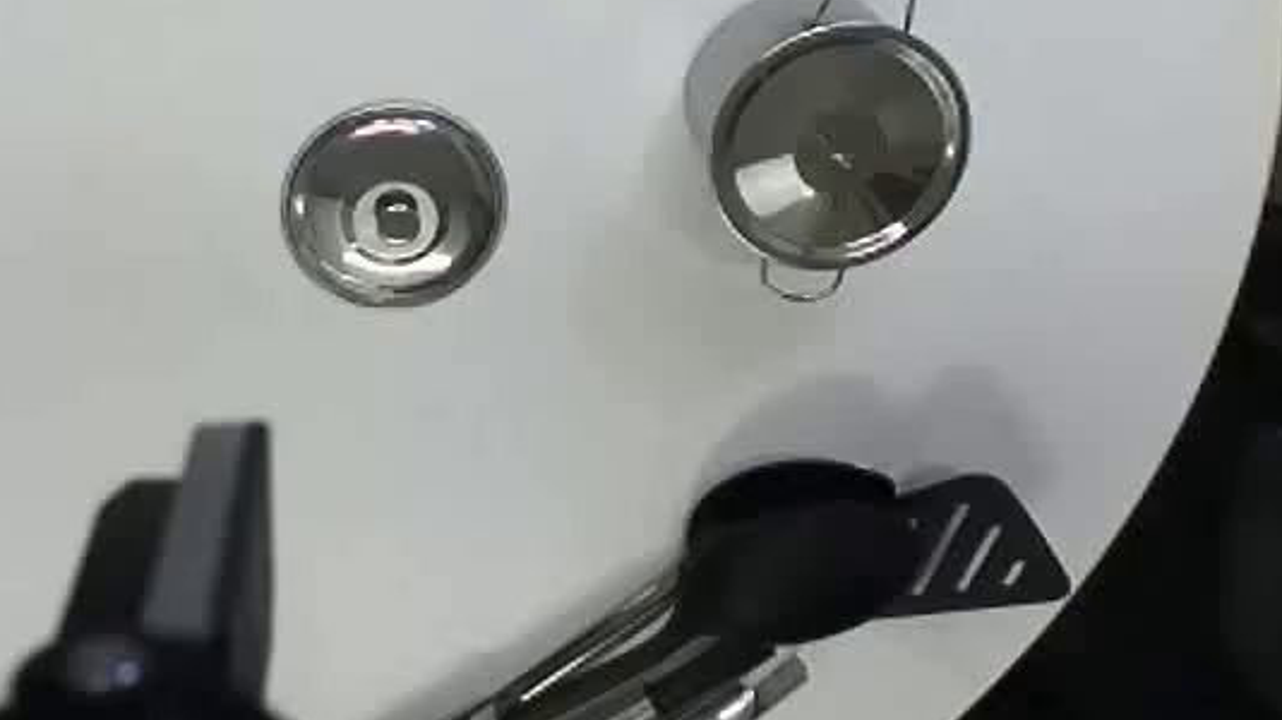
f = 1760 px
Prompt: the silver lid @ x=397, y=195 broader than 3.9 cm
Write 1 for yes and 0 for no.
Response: 1

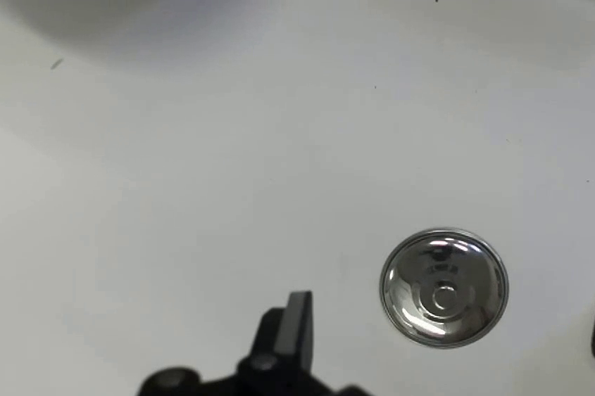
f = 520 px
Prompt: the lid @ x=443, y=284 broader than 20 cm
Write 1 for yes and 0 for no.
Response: 0

